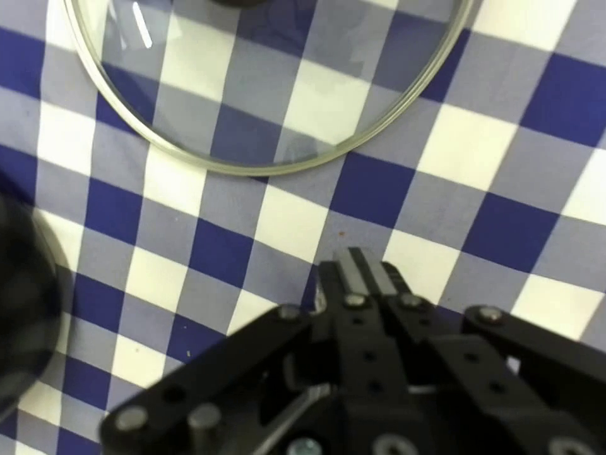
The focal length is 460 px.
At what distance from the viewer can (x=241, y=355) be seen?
10.2cm

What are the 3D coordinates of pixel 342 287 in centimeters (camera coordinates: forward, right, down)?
(14.6, 1.2, 1.9)

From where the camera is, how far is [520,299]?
0.315m

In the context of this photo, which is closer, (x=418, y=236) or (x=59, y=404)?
(x=418, y=236)

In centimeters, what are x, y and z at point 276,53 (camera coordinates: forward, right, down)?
(28.9, -1.7, -10.9)

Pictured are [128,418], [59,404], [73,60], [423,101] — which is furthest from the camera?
[59,404]

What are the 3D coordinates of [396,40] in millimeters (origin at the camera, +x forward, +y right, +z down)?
(276, 54, -109)

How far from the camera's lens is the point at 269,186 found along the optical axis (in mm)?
318

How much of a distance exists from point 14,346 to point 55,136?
0.503 feet

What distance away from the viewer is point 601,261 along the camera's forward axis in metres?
0.298

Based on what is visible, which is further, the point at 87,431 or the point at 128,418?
the point at 87,431

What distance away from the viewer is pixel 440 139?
29.1cm

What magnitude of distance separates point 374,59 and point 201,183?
141 mm

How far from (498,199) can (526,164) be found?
0.025 m

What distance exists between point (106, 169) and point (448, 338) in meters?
0.295

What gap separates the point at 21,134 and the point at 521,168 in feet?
1.141

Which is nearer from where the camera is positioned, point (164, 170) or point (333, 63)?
point (333, 63)

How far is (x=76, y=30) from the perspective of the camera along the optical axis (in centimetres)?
29.8

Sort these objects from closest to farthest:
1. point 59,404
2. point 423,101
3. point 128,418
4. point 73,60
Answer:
point 128,418 → point 423,101 → point 73,60 → point 59,404

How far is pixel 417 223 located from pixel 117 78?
0.739ft

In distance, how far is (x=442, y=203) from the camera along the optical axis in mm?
303

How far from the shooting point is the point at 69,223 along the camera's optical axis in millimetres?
353

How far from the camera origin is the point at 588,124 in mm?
275
